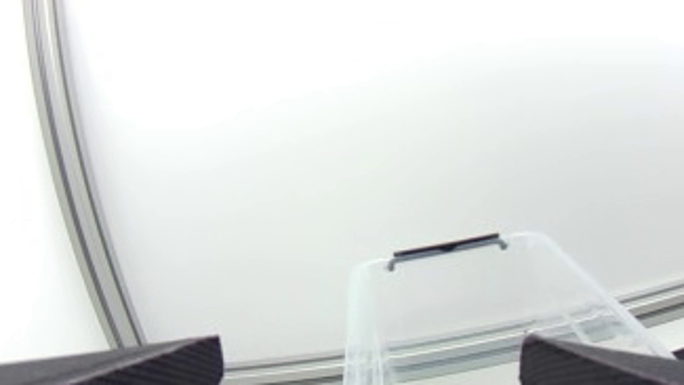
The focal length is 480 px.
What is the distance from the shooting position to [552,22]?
50.1cm

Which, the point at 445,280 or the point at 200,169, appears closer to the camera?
the point at 445,280

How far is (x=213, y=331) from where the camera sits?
613 mm

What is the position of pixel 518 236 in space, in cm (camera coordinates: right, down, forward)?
(17.2, 4.2, 44.0)

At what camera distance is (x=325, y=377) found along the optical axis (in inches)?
22.50

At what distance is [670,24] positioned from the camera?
483 mm

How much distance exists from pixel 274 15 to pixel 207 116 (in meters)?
0.14

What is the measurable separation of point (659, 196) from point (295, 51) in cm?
50.1

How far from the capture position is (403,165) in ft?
1.81

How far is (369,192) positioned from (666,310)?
434mm

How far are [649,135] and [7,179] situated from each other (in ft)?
2.56

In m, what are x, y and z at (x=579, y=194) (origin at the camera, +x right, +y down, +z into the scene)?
(0.295, -0.001, 0.542)

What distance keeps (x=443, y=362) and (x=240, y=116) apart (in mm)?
387

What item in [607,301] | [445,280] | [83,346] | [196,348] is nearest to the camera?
[196,348]

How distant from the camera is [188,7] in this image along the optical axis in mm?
528

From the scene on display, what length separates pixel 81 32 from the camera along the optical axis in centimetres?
54.1

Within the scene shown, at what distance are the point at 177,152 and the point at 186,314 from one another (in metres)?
0.22

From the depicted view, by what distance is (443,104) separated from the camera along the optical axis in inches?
20.95

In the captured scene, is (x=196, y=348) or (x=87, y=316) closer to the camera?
(x=196, y=348)

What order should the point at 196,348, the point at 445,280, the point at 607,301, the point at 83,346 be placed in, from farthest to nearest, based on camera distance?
the point at 83,346, the point at 445,280, the point at 607,301, the point at 196,348

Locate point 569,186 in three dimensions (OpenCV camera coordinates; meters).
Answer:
(0.279, -0.011, 0.540)

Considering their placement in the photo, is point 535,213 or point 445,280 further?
point 535,213

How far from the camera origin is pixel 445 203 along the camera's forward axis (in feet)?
1.83
